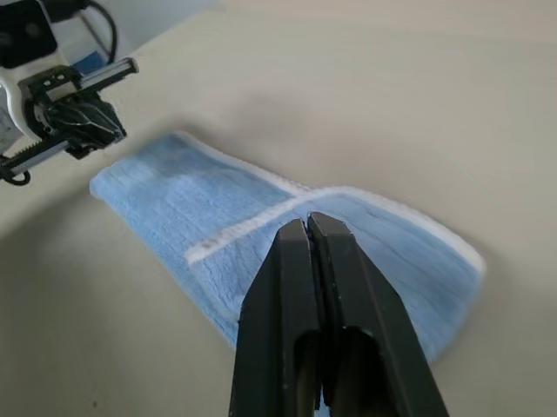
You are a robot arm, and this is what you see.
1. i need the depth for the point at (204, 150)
Looks like 35.1cm.
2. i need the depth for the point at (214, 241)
Looks like 24.8cm.
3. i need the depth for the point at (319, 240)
Looks like 7.9cm.
